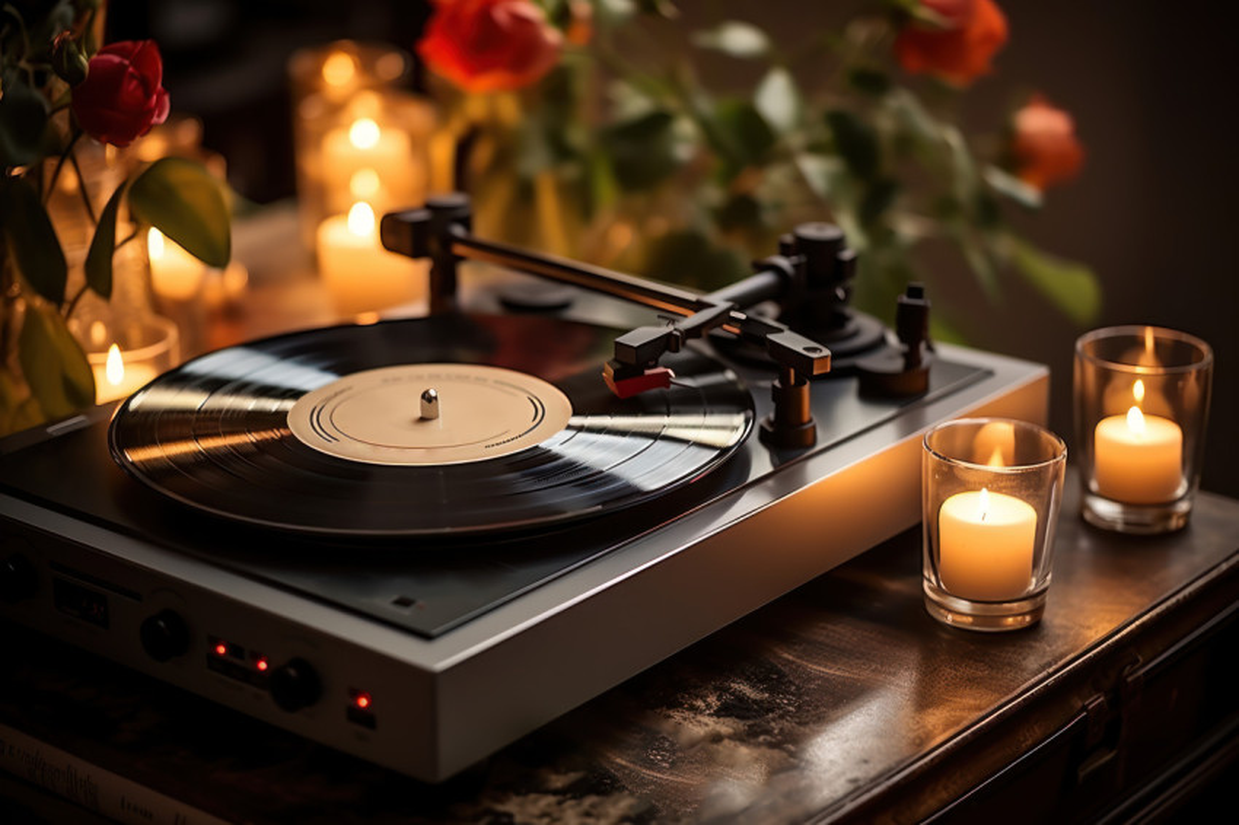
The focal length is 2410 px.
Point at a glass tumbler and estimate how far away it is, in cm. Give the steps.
Location: (1140, 426)
Edges: (1137, 532), (1143, 327)
Span in pixels = √((1143 − 1137)² + (532 − 327)²) = 205 px
Real span ≈ 10.3 cm
Depth = focal length × real span ÷ span in pixels = 2410 × 10.3 ÷ 205 = 121.1 cm
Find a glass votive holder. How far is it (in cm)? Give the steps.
Location: (990, 521)
Edges: (983, 630), (996, 419)
Span in pixels = √((996 − 983)² + (630 − 419)²) = 211 px
Real span ≈ 9.6 cm
Depth = focal length × real span ÷ span in pixels = 2410 × 9.6 ÷ 211 = 109.6 cm
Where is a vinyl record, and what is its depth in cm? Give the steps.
Location: (423, 429)
Edges: (108, 438), (751, 420)
Span in pixels = √((751 − 108)² + (438 − 420)²) = 643 px
Real span ≈ 29.2 cm
Depth = focal length × real span ÷ span in pixels = 2410 × 29.2 ÷ 643 = 109.4 cm
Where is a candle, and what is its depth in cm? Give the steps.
Location: (363, 266)
Edges: (322, 222), (401, 302)
Span in pixels = √((401 − 322)² + (302 − 222)²) = 112 px
Real span ≈ 7.0 cm
Depth = focal length × real span ÷ span in pixels = 2410 × 7.0 ÷ 112 = 150.6 cm
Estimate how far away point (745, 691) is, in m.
1.053
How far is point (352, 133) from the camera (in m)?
1.609
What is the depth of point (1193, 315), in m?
1.847
